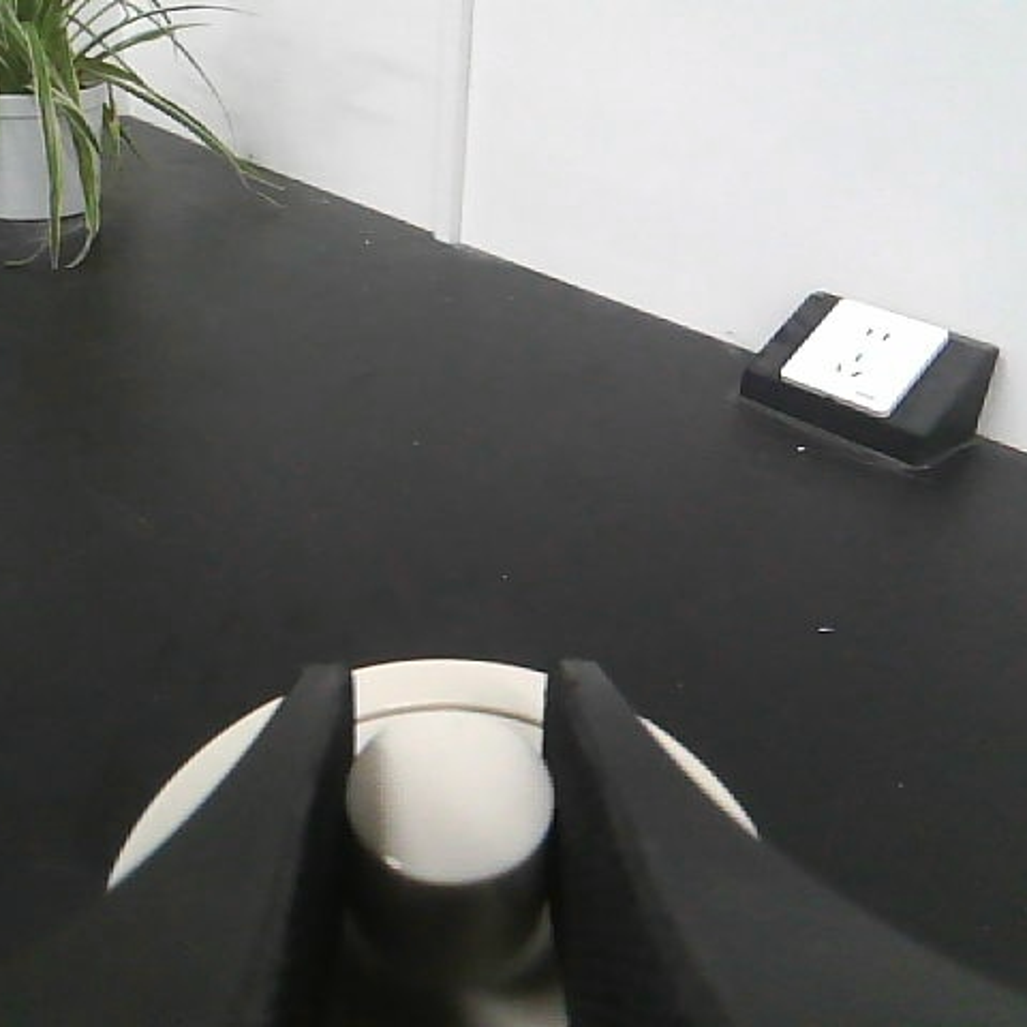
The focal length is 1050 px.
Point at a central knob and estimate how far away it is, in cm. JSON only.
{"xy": [448, 792], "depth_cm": 11.0}
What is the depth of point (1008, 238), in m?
0.721
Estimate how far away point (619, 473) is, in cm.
70.4
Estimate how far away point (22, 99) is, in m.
1.035
